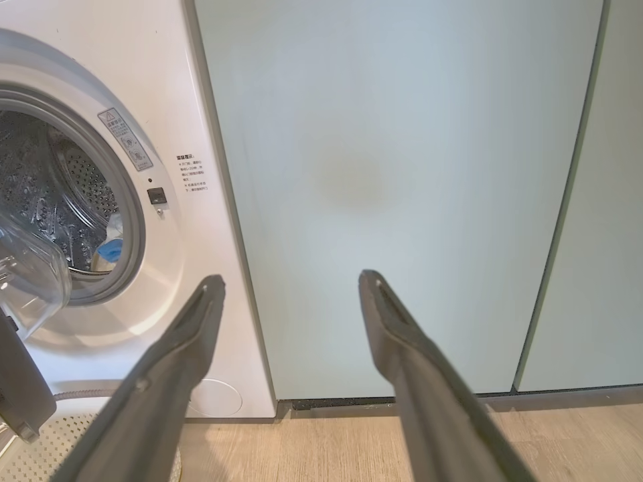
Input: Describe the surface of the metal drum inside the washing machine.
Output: The metal drum is dotted with many small holes.
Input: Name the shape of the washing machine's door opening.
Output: Round
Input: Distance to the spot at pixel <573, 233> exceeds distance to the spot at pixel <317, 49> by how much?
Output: 112 mm
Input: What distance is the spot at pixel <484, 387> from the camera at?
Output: 572 mm
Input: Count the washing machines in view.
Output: There is one washing machine.
